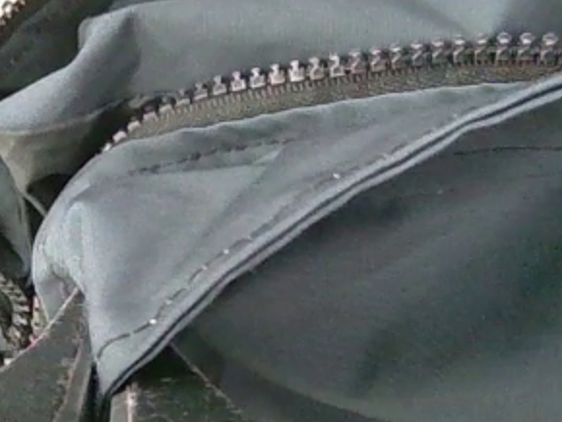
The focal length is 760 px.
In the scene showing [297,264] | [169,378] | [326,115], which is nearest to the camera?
[169,378]

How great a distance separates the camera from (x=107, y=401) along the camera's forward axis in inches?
3.40

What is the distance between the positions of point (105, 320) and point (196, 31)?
0.208 ft

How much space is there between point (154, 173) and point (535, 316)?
0.370ft

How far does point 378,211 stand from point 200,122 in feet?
0.205

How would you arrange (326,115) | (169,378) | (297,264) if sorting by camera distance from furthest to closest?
(297,264), (326,115), (169,378)

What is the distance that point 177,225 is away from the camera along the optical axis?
0.116 m

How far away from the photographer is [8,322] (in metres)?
0.158

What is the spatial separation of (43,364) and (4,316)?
0.069 m

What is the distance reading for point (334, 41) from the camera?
14.2 cm

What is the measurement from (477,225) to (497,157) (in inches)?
0.65

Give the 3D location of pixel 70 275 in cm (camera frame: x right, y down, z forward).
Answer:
(-3.6, 1.1, 12.7)

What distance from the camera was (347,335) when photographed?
186 millimetres

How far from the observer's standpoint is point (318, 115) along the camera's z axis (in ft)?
0.433

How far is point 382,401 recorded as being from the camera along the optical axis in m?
0.192

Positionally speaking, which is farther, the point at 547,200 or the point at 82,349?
the point at 547,200

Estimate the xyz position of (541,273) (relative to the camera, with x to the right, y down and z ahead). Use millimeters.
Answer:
(62, 15, 195)

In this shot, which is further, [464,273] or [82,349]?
[464,273]

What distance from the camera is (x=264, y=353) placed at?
180mm

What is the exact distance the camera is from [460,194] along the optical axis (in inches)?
7.26

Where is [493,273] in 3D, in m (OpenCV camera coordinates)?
(0.050, 0.015, 0.191)
